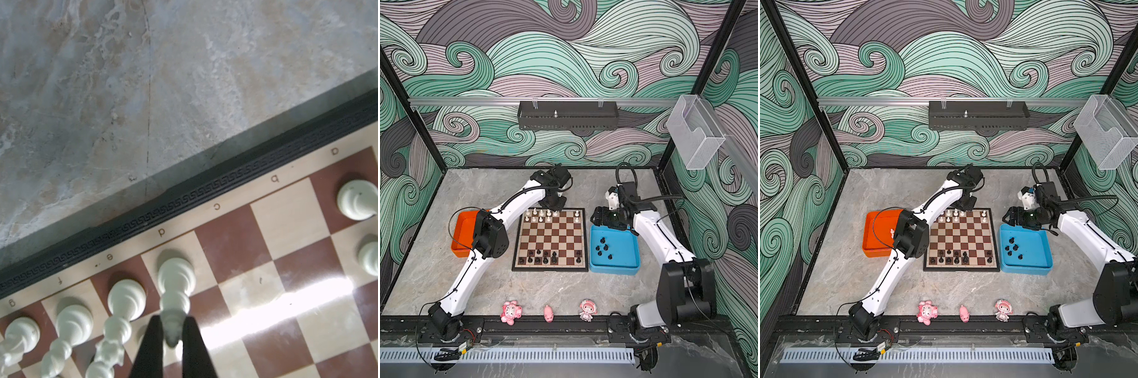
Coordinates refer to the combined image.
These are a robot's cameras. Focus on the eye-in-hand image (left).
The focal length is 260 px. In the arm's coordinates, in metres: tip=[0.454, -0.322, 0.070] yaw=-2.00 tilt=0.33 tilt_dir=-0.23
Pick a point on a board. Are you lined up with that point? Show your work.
Board: pixel (282, 223)
Spot straight below the gripper: (169, 303)
Error right in the image: about 0.056 m
Error up in the image: about 0.027 m
Image right, in the arm's axes = (cos(yaw), sin(yaw)) = (cos(-2.00), sin(-2.00)) = (-0.416, -0.909)
Image up, in the arm's axes = (-sin(yaw), cos(yaw)) = (0.909, -0.416)
Move = error right * image right + error up * image up = 0.056 * (-0.416, -0.909) + 0.027 * (0.909, -0.416) = (0.001, -0.062) m
Goal = tip + move = (0.454, -0.322) + (0.001, -0.062) = (0.455, -0.384) m
Length of the move = sqrt(0.001^2 + (-0.062)^2) = 0.062 m
Lined up (within 0.02 m)? 0.062 >= 0.02, so no
